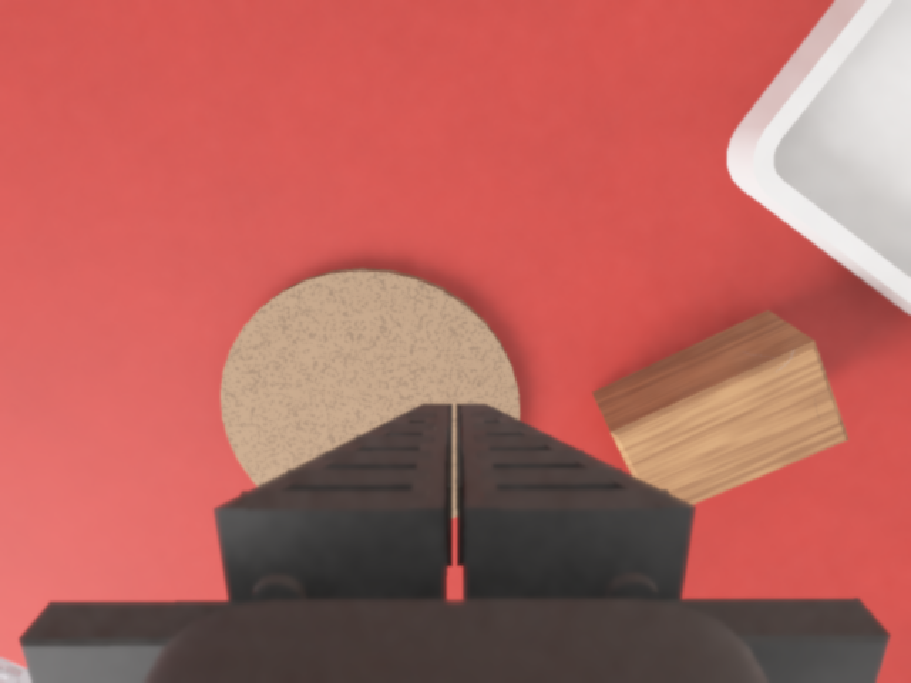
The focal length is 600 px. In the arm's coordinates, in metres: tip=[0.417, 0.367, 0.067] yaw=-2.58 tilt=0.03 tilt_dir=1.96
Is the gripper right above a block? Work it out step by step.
Block: pixel (723, 410)
Spot straight below the gripper: (455, 300)
Gap right in the picture ≈ 0.078 m
Gap up in the picture ≈ -0.025 m
Picture right, in the arm's axes = (cos(yaw), sin(yaw)) = (cos(-2.58), sin(-2.58)) = (-0.846, -0.533)
Picture up, in the arm's axes = (-sin(yaw), cos(yaw)) = (0.533, -0.846)
Move = gap right * picture right + gap up * picture up = 0.078 * (-0.846, -0.533) + (-0.025) * (0.533, -0.846) = (-0.079, -0.020) m
Target = tip + move = (0.417, 0.367) + (-0.079, -0.020) = (0.338, 0.347) m
Distance to move = sqrt((-0.079)^2 + (-0.020)^2) = 0.081 m
Lined up (within 0.02 m)? 0.081 >= 0.02, so no
